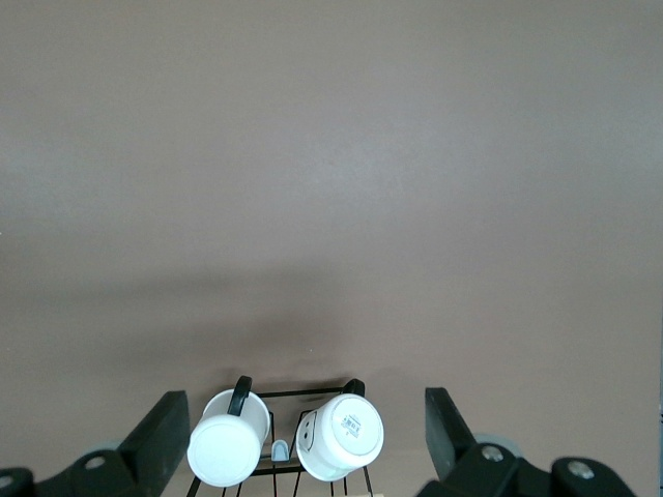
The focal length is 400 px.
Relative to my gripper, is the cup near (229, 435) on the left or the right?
left
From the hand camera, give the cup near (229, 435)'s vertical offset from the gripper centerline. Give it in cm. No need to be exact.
down 19 cm
